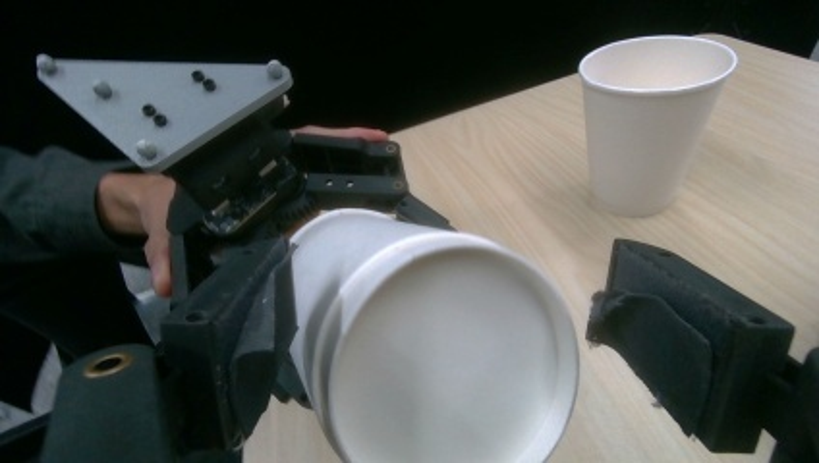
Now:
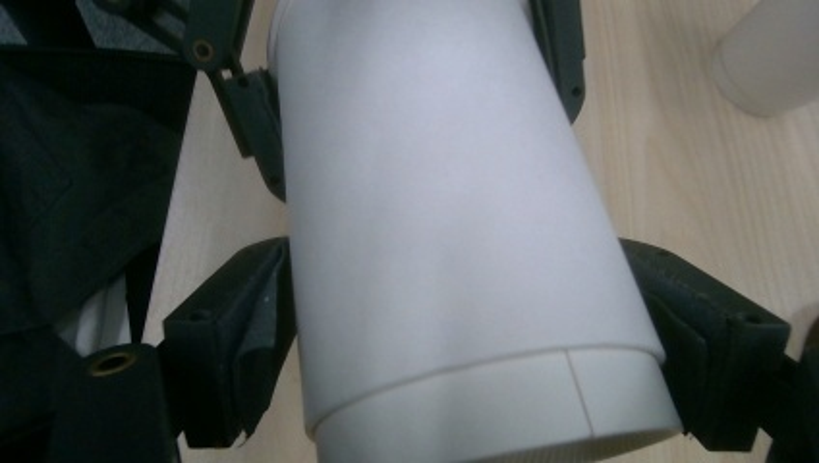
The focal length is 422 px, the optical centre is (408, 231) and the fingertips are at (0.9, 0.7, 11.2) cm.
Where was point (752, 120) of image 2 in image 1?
[650, 219]
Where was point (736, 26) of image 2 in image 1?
[589, 164]
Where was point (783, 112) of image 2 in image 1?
[666, 200]
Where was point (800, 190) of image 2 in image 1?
[727, 244]
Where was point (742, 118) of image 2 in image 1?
[642, 222]
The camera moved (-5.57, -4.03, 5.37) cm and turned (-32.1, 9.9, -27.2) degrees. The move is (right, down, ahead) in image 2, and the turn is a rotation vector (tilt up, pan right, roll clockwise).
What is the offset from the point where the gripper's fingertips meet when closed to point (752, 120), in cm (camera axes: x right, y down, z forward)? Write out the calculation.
Match in image 1: (650, 219)
Lens distortion: small
With the camera's turn undone = (650, 219) rotated by (32.1, -9.9, 27.2) degrees = (617, 82)
Disparity in x = 617 - 752 = -135 px
Pixels from centre = 617 - 408 = 209 px
Depth = (focal length * move right - pixels from centre * move ahead) / disparity = (422 * (-5.57) - 209 * 5.37) / (-135) = (-2350.54 - 1122.33) / (-135) = -3472.87 / (-135) = 25.7 cm
Right of the camera ~ 21.2 cm
Down from the camera ~ -6.9 cm
From the fingertips = (right, down, depth) - fingertips = (21.2, -6.9, 25.7) - (0.9, 0.7, 11.2) = (20.3, -7.6, 14.5) cm
Would closing now pinch that exact spot? no
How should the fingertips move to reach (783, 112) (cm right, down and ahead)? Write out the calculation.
Match in image 1: (666, 200)
Lens distortion: small
With the camera's turn undone = (666, 200) rotated by (32.1, -9.9, 27.2) degrees = (643, 72)
Disparity in x = 643 - 783 = -140 px
Pixels from centre = 643 - 408 = 235 px
Depth = (focal length * move right - pixels from centre * move ahead) / disparity = (422 * (-5.57) - 235 * 5.37) / (-140) = (-2350.54 - 1261.95) / (-140) = -3612.49 / (-140) = 25.8 cm
Right of the camera ~ 23.2 cm
Down from the camera ~ -7.4 cm
From the fingertips = (right, down, depth) - fingertips = (23.2, -7.4, 25.8) - (0.9, 0.7, 11.2) = (22.3, -8.1, 14.6) cm
Would closing now pinch that exact spot? no
